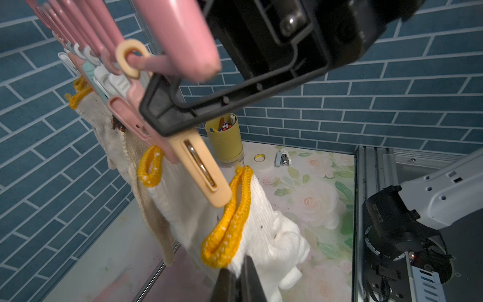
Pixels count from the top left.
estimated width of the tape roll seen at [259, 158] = 11.8cm.
